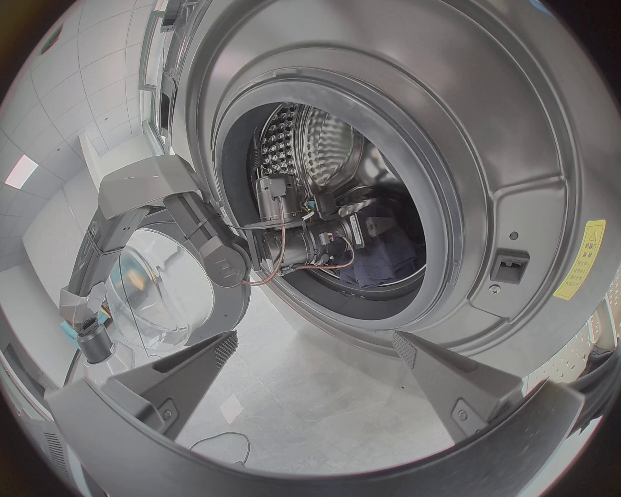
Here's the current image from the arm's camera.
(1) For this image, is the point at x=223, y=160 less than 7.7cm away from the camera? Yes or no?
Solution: no
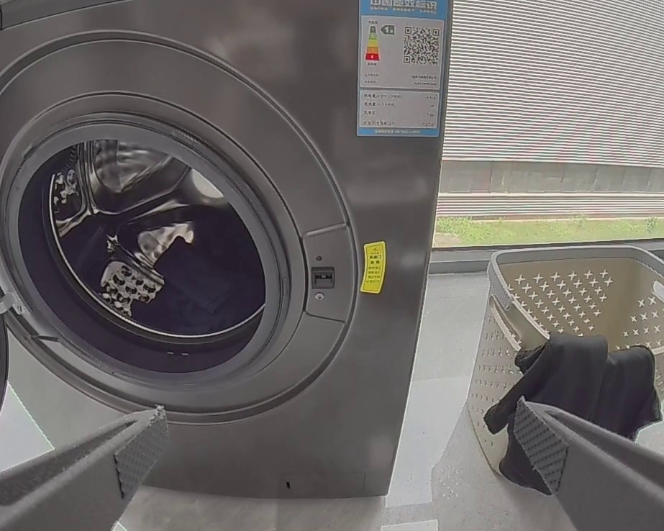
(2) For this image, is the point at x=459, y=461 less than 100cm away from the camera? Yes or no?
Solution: yes
